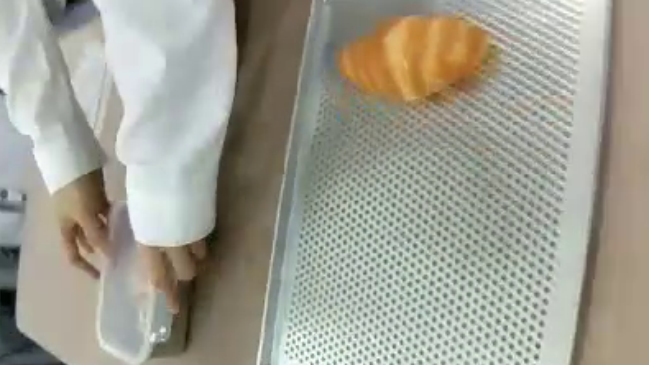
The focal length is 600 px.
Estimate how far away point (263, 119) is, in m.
0.625
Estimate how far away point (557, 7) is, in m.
0.415
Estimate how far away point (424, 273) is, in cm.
47.9
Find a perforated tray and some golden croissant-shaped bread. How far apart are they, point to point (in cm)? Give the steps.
Perforated tray: at (428, 268), depth: about 47.7 cm
Golden croissant-shaped bread: at (413, 56), depth: about 44.8 cm
Difference in the image plane: about 16.7 cm
Depth difference = 47.7 - 44.8 = 2.9 cm
Total distance = sqrt(difference in the image plane^2 + depth difference^2) = sqrt(16.7^2 + 2.9^2) = 16.9 cm
